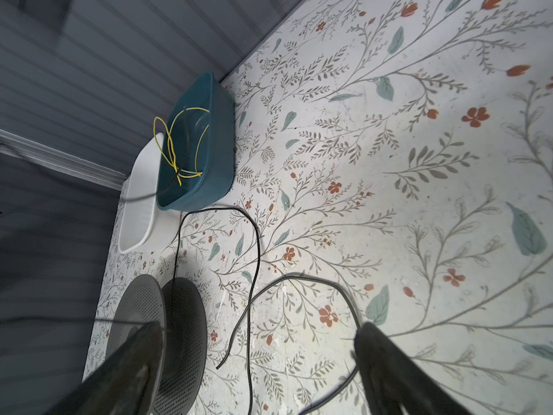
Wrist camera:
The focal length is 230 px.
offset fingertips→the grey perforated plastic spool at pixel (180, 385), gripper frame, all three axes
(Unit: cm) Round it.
Should be 11 centimetres to the left, 29 centimetres down and 13 centimetres forward.
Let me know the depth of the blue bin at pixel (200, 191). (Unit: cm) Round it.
Roughly 36 centimetres from the viewpoint.
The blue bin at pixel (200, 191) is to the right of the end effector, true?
nope
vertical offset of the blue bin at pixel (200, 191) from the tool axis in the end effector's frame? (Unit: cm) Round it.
The TCP, moving up or down in gripper coordinates to center on the blue bin at pixel (200, 191), needs to go 6 centimetres down.
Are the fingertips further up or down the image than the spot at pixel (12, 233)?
In the image, the fingertips appear further down.
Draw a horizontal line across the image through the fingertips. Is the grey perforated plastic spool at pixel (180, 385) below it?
Yep.
